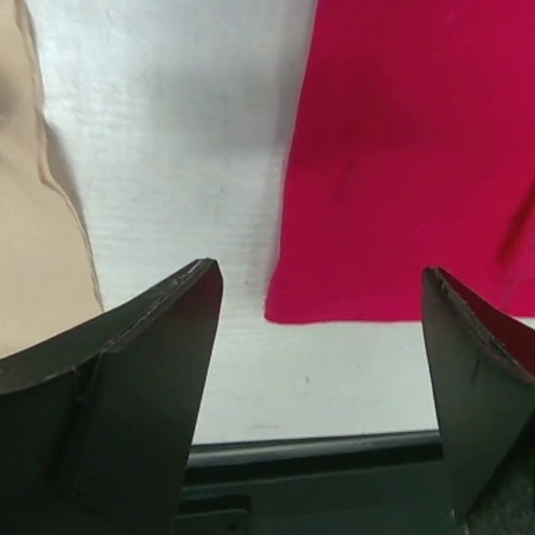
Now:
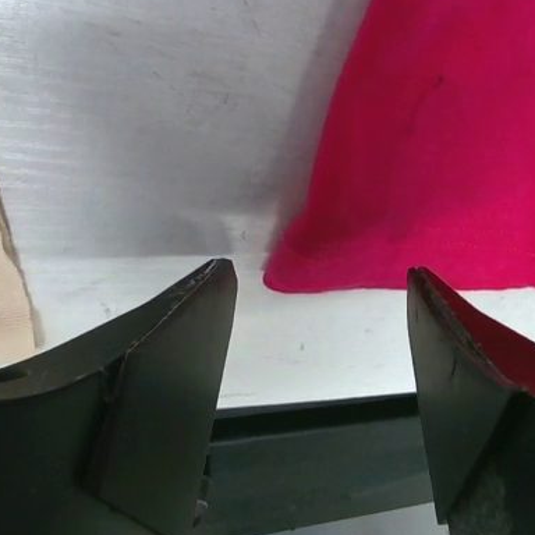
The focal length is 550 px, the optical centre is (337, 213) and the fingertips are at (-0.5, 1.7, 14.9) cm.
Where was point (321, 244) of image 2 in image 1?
[299, 282]
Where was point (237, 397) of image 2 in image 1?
[263, 429]
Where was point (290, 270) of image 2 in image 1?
[281, 304]
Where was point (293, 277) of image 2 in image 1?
[283, 309]
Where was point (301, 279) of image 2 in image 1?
[289, 311]
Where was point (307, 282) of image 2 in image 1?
[294, 313]
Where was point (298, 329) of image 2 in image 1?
[302, 362]
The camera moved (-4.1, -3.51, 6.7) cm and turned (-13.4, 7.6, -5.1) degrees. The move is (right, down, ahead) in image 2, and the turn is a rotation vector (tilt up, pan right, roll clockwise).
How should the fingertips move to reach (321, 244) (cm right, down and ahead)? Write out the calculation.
Match in image 1: (299, 282)
Lens distortion: small
Corrected for the turn = (299, 282) rotated by (13.4, -7.6, 5.1) degrees = (224, 146)
Parallax in y = 146 - 244 = -98 px
Pixels from centre = 146 - 213 = -67 px
Depth = (focal length * move down - pixels from centre * move ahead) / parallax = (550 * (-3.51) - (-67) * 6.7) / (-98) = (-1930.5 - (-448.9)) / (-98) = -1481.6 / (-98) = 15.1 cm
Right of the camera = (x - centre x) * depth / focal length = (321 - 337) * 15.1 / 550 = -0.4 cm
Down from the camera = (y - centre y) * depth / focal length = (244 - 213) * 15.1 / 550 = 0.9 cm
Offset = (right, down, depth) - fingertips = (-0.4, 0.9, 15.1) - (-0.5, 1.7, 14.9) = (0.1, -0.8, 0.2) cm
If I closed now, would that point be between the fingertips? maybe
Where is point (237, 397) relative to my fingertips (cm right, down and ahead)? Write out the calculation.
Match in image 1: (263, 429)
Lens distortion: small
Corrected for the turn = (263, 429) rotated by (13.4, -7.6, 5.1) degrees = (181, 284)
Parallax in y = 284 - 397 = -113 px
Pixels from centre = 284 - 213 = 71 px
Depth = (focal length * move down - pixels from centre * move ahead) / parallax = (550 * (-3.51) - 71 * 6.7) / (-113) = (-1930.5 - 475.7) / (-113) = -2406.2 / (-113) = 21.3 cm
Right of the camera = (x - centre x) * depth / focal length = (237 - 337) * 21.3 / 550 = -3.9 cm
Down from the camera = (y - centre y) * depth / focal length = (397 - 213) * 21.3 / 550 = 7.1 cm
Offset = (right, down, depth) - fingertips = (-3.9, 7.1, 21.3) - (-0.5, 1.7, 14.9) = (-3.4, 5.4, 6.4) cm
If I closed now, would that point be between the fingertips? no
